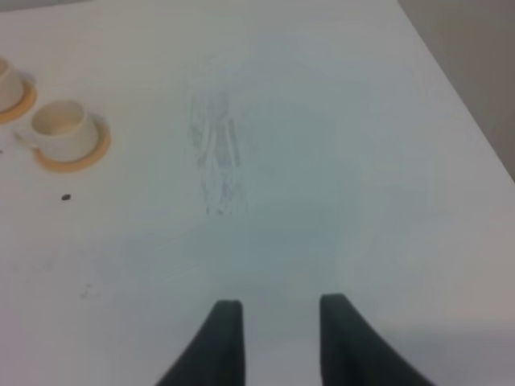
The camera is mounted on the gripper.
Edge to edge, the white teacup at <54, 124> spans 5 centimeters.
In this image, the depth of the orange coaster at <56, 166> is roughly 47 centimeters.
The white teacup at <54, 124> appears at a camera distance of 48 centimeters.
